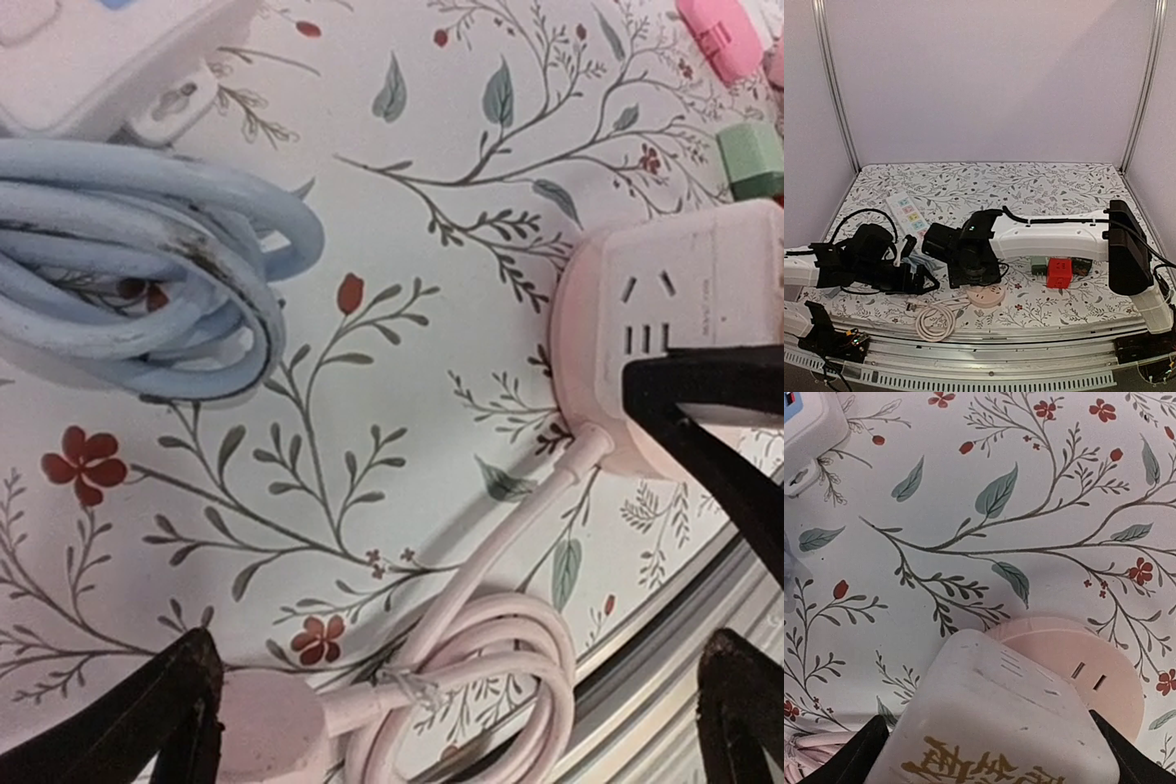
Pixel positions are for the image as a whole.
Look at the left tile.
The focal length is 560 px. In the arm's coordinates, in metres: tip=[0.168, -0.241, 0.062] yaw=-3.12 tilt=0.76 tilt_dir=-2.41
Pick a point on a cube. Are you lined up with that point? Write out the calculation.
Cube: at (709, 286)
Where the gripper would land, going straight down: (330, 583)
Offset right in the picture ≈ 0.074 m
Offset up in the picture ≈ 0.079 m
Picture right, in the arm's axes = (cos(yaw), sin(yaw)) = (cos(-3.12), sin(-3.12)) = (-1.000, -0.022)
Picture up, in the arm's axes = (-sin(yaw), cos(yaw)) = (0.022, -1.000)
Move = offset right · picture right + offset up · picture up = 0.074 · (-1.000, -0.022) + 0.079 · (0.022, -1.000) = (-0.072, -0.081) m
New position = tip + move = (0.168, -0.241) + (-0.072, -0.081) = (0.096, -0.322) m
Length of the move = √((-0.072)² + (-0.081)²) = 0.108 m
Lined up (within 0.02 m)? 0.108 ≥ 0.02, so no
